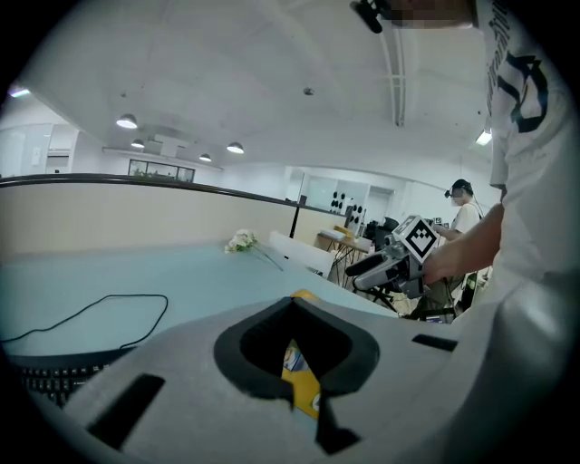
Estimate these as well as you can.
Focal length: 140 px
point (274, 311) distance from lens: 87 mm
point (352, 270) z-depth: 311 mm
depth to point (322, 162): 3333 mm
estimated depth of point (261, 122): 3766 mm
